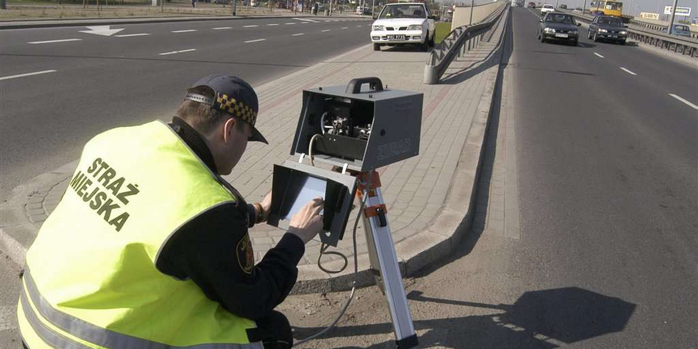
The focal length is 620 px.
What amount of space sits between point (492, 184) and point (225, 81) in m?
5.35

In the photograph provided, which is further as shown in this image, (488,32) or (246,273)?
(488,32)

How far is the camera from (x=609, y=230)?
5703 millimetres

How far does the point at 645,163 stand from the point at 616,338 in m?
5.40

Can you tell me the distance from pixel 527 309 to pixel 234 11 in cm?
4390

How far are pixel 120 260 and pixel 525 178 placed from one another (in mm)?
6244

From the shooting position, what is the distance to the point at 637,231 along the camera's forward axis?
576cm

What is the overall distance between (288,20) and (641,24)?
140 feet

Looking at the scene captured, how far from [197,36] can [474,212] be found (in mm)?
19863

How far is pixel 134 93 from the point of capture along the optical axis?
10836 millimetres

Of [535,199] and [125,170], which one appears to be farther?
[535,199]

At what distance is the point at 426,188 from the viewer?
6.18 m

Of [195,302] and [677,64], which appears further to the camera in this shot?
[677,64]

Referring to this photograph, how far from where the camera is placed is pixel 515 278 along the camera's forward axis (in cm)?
455

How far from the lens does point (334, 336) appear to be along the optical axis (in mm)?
3590

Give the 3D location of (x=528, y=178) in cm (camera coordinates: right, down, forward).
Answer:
(213, 5, 734)

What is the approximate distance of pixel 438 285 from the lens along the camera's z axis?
14.2 feet

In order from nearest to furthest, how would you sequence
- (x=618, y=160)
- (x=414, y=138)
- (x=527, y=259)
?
(x=414, y=138), (x=527, y=259), (x=618, y=160)

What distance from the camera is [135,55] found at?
16312 millimetres

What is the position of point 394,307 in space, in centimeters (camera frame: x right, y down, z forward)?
(23, 67, 312)

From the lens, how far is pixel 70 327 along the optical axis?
180 cm

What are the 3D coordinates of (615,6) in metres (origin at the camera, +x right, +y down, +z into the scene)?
(30.02, -18.95, 69.62)

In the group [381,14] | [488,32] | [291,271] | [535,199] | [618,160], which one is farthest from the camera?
[488,32]
